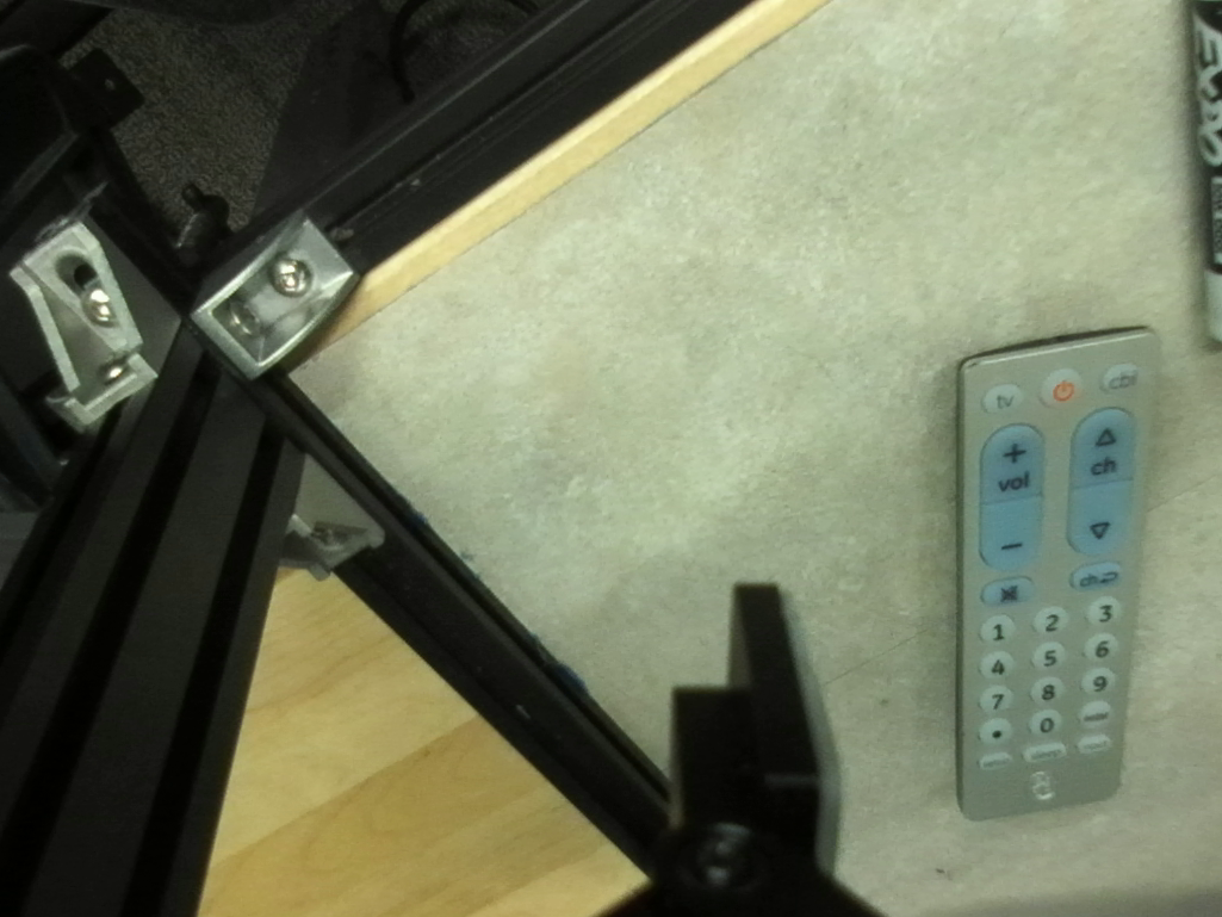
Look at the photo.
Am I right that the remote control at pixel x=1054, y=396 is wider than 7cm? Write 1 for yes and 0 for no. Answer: 0
